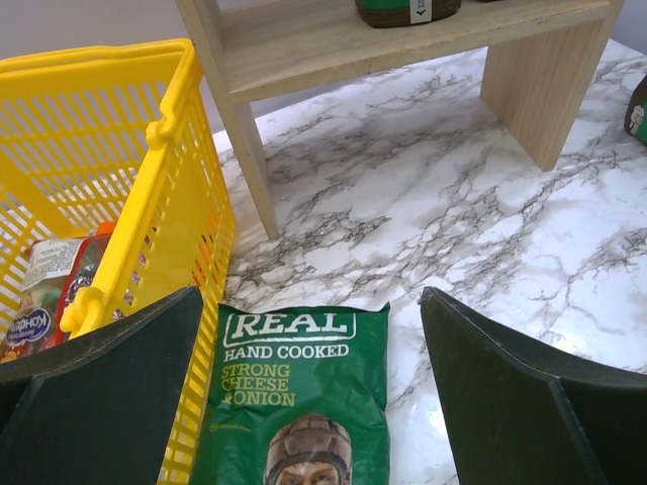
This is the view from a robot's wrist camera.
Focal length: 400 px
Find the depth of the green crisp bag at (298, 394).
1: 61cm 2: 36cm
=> 2
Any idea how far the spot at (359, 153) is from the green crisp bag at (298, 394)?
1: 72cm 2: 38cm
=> 2
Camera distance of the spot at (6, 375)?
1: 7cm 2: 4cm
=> 1
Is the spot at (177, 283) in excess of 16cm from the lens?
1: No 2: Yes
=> 2
